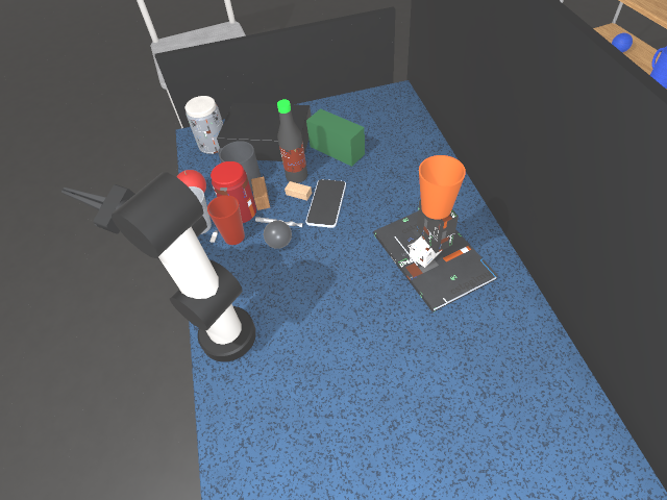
### distance from camera to the book seen at column 442, row 271? A rough figure will do.
1.05 metres

### What's the length of the vector from the phone seen at column 326, row 203 to the block seen at column 336, row 136? A rough figure will do.
0.19 metres

### the depth at the phone seen at column 326, row 203? A rough figure will do.
1.21 metres

### How far from the camera would you say the block seen at column 336, row 136 is? A rough figure will do.
1.25 metres

